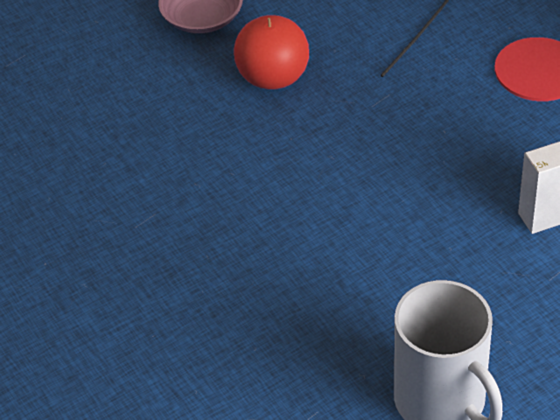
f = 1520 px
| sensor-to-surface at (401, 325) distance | 1.26 m. |
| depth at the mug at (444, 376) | 1.22 m. |
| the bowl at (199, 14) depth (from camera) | 1.65 m. |
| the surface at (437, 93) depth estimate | 1.56 m. |
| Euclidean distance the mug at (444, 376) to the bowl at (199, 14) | 0.59 m. |
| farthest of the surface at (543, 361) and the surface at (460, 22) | The surface at (460, 22). |
